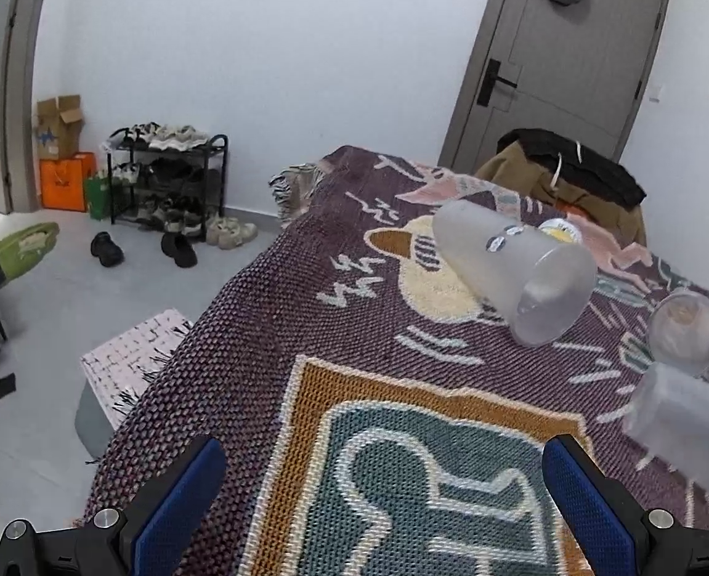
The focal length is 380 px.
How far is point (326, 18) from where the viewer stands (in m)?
1.40

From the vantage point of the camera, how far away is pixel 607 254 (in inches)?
20.19

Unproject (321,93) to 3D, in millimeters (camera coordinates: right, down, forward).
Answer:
(-163, -906, 1596)

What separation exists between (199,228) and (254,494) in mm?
1792

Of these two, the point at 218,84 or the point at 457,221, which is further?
the point at 218,84

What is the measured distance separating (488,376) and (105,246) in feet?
5.74

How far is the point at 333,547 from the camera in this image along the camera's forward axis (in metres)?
0.12

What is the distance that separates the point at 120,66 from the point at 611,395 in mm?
2382

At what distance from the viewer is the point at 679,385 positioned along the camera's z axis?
0.17 m

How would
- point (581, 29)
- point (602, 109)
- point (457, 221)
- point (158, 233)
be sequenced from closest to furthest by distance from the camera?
point (457, 221) → point (581, 29) → point (602, 109) → point (158, 233)

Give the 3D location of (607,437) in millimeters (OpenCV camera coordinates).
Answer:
(164, 94, 193)

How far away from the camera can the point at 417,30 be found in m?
1.39

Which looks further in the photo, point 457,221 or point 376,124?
point 376,124

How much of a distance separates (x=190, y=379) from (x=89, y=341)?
52.43 inches

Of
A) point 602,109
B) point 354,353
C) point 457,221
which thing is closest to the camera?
point 354,353

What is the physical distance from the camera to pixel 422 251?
1.186 feet

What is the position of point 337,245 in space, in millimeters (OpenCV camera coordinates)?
(-14, -34, 305)

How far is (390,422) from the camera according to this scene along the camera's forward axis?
178 millimetres

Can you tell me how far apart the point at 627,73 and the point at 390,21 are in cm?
117.9

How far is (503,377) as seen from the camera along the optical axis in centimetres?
22.5

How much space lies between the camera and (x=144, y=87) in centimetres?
160.0

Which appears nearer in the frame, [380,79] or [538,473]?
[538,473]

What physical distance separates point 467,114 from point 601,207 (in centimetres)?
82.9
